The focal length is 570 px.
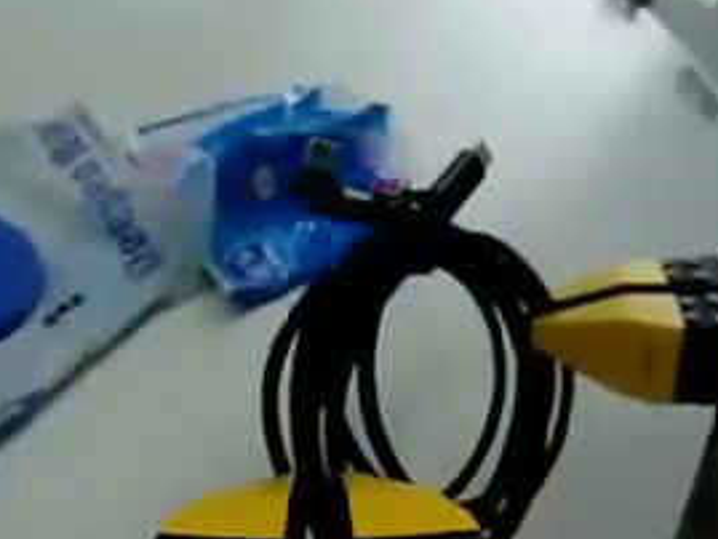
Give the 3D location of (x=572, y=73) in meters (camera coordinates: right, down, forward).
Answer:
(0.264, -0.232, 0.626)

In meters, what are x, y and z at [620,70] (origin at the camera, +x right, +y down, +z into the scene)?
(0.403, -0.292, 0.758)

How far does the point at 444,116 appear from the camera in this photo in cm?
41.0

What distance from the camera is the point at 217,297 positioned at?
23.6 cm

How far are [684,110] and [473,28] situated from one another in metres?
0.547

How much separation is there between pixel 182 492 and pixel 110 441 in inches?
1.24

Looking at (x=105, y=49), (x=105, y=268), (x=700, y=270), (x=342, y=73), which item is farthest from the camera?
(x=342, y=73)

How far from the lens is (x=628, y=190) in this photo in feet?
1.667

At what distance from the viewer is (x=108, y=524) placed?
0.165 metres

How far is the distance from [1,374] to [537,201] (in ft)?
1.185

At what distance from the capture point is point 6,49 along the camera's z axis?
0.821 feet

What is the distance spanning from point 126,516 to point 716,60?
2.326 m

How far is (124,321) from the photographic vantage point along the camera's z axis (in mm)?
200

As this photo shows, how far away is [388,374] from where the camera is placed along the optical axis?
10.11 inches

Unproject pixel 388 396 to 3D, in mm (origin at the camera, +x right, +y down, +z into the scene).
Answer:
(14, 57, 250)

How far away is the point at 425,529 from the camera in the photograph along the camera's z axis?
0.288 ft

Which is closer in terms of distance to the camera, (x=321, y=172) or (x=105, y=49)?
(x=321, y=172)

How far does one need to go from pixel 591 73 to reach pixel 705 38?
5.311ft

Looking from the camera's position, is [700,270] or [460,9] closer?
[700,270]

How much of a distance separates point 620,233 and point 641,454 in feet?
0.666

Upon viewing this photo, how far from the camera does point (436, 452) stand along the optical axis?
9.68 inches

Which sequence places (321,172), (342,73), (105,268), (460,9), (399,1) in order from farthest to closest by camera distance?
(460,9), (399,1), (342,73), (105,268), (321,172)

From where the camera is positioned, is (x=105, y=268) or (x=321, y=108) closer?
(x=105, y=268)
